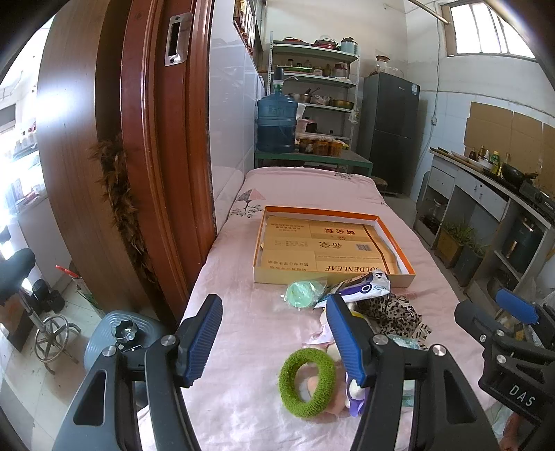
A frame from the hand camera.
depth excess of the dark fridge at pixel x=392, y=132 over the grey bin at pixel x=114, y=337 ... 151.4 cm
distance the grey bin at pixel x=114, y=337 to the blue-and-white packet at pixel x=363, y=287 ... 56.4 cm
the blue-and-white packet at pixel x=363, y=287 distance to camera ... 25.7 cm
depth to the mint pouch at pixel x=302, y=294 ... 28.8 cm
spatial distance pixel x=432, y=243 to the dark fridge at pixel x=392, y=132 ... 135.7 cm
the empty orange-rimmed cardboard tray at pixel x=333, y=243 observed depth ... 44.1 cm
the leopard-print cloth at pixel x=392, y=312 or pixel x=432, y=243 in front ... the leopard-print cloth at pixel x=392, y=312
